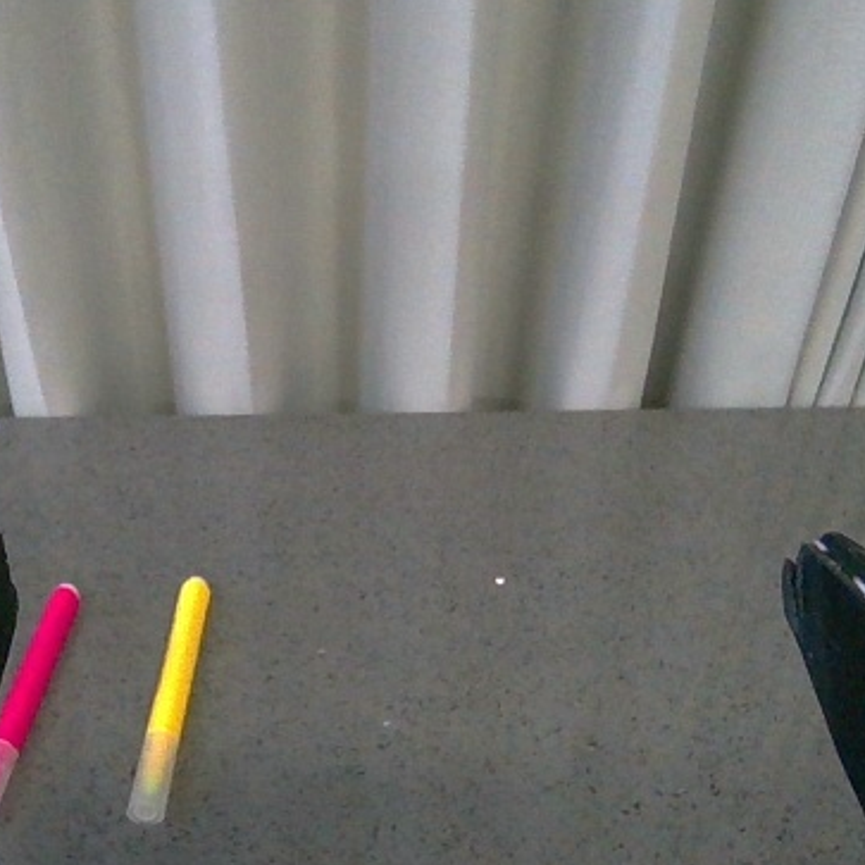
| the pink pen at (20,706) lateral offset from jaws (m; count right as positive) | -0.140 |
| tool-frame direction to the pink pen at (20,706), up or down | down |
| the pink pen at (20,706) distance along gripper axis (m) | 0.213 |
